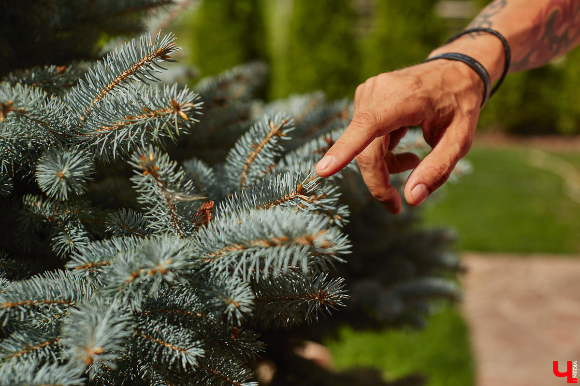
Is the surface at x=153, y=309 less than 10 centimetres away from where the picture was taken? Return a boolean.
False
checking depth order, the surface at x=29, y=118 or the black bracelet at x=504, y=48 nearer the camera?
Of the surface at x=29, y=118 and the black bracelet at x=504, y=48, the lower depth value goes to the surface at x=29, y=118.
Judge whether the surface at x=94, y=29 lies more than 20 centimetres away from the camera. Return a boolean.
True
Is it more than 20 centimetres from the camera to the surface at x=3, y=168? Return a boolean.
True
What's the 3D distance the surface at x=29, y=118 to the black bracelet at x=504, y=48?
The distance separating the surface at x=29, y=118 and the black bracelet at x=504, y=48 is roughly 38.8 centimetres.
